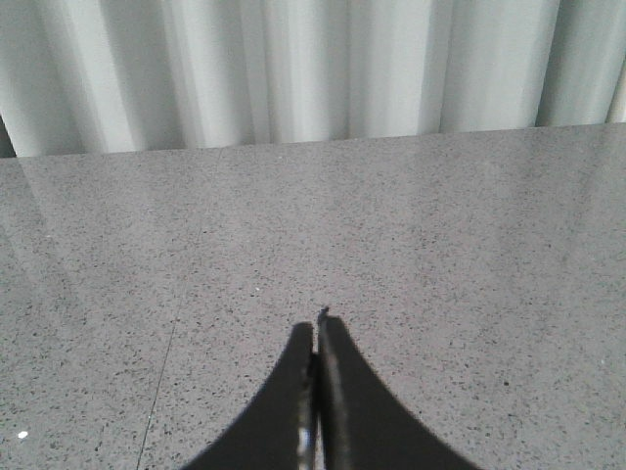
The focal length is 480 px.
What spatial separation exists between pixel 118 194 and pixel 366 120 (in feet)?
1.125

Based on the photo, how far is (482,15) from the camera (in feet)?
2.012

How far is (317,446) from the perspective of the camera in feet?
0.281

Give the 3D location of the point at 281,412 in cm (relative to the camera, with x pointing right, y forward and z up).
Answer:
(-0.4, 7.5, -2.9)

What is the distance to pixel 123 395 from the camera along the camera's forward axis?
1.083 feet

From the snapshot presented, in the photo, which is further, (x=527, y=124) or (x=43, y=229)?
(x=527, y=124)

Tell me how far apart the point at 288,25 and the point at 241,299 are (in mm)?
359

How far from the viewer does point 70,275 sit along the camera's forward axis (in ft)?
1.445

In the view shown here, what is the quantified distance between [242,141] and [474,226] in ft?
1.123

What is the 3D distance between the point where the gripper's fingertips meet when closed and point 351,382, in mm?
33

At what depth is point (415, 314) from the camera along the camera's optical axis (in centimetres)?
38.2

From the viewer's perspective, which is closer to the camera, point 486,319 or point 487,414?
point 487,414

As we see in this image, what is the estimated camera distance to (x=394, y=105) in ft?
2.162

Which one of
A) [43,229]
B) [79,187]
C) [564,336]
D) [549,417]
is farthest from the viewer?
[79,187]

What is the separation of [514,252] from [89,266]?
39.2 cm

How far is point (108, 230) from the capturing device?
50.0 cm

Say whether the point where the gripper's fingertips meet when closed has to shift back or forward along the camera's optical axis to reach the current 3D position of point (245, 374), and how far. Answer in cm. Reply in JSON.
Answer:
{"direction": "forward", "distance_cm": 22.4}

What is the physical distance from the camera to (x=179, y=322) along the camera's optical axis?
384 mm

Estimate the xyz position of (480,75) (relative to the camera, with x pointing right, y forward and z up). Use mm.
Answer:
(231, 656, 199)

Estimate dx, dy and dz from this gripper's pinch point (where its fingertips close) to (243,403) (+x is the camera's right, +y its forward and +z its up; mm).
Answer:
(-47, 204, -87)

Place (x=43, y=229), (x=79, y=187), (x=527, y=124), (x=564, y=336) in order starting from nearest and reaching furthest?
(x=564, y=336)
(x=43, y=229)
(x=79, y=187)
(x=527, y=124)

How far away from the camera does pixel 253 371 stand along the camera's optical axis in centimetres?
34.2

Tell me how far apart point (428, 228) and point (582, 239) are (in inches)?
5.53

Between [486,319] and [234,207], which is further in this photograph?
[234,207]

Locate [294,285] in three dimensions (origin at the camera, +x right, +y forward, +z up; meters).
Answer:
(-0.013, 0.416, -0.053)

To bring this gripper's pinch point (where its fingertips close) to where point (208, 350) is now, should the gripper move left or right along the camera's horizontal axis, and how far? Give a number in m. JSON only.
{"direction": "left", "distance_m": 0.078}

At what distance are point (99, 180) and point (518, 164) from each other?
1.678ft
